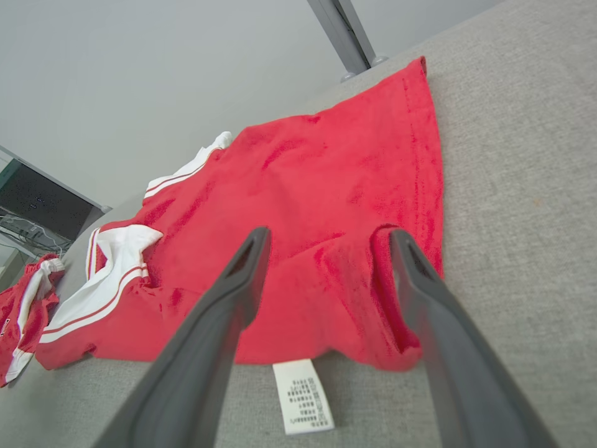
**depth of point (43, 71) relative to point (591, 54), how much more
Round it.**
Close to 0.56 m.

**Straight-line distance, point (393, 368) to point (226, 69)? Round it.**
Best guess: 0.67 m.

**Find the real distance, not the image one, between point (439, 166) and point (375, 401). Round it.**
0.13 m or so.

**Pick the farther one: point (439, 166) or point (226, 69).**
I think point (226, 69).

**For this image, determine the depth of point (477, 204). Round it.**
0.15 m from the camera.

